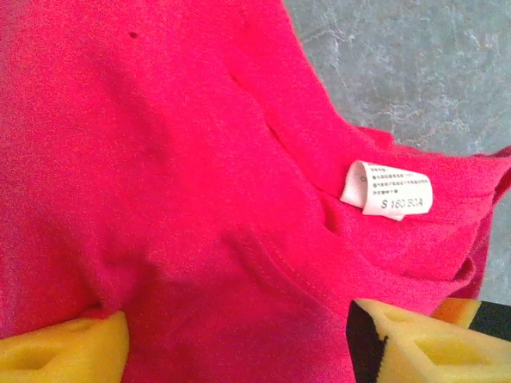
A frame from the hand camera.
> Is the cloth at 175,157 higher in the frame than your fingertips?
Yes.
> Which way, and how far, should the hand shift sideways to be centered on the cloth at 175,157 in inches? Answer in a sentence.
Measured sideways from the fingers, the position of the cloth at 175,157 is 0.7 inches to the left.
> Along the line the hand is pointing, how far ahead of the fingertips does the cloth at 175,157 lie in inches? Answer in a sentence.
The fingertips would draw even with the cloth at 175,157 after a forward move of 1.0 inches.
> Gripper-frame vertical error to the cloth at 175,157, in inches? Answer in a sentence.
For the arm to point straight at the cloth at 175,157, its up/down shift in the end effector's frame is 1.5 inches up.
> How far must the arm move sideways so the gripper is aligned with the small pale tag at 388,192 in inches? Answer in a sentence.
The horizontal offset in the image from the tool tip to the small pale tag at 388,192 is 2.3 inches to the right.
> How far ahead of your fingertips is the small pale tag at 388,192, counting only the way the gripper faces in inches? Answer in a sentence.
Ignoring sideways offset, the small pale tag at 388,192 is ahead of the fingertips along the gripper's axis by 1.8 inches.
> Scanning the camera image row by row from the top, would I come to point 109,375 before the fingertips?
No.
